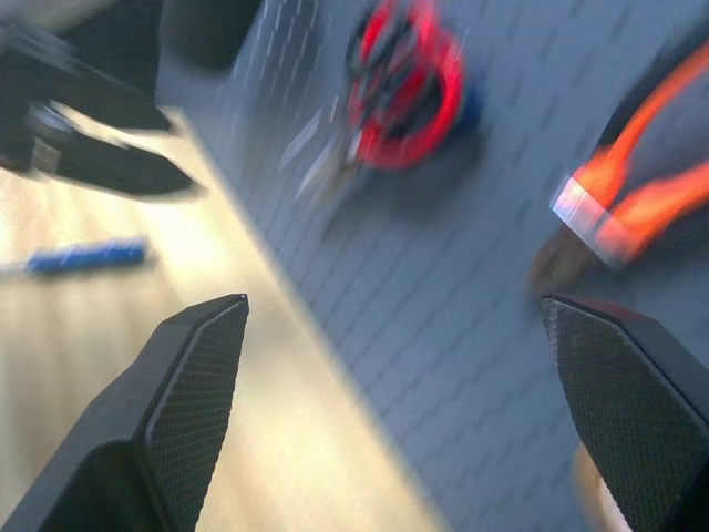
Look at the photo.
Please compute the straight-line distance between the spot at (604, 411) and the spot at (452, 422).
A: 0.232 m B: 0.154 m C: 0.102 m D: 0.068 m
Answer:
A: 0.232 m
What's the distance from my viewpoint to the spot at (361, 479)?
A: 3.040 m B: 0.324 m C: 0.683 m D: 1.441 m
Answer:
B: 0.324 m
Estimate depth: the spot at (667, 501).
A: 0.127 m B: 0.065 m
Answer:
B: 0.065 m
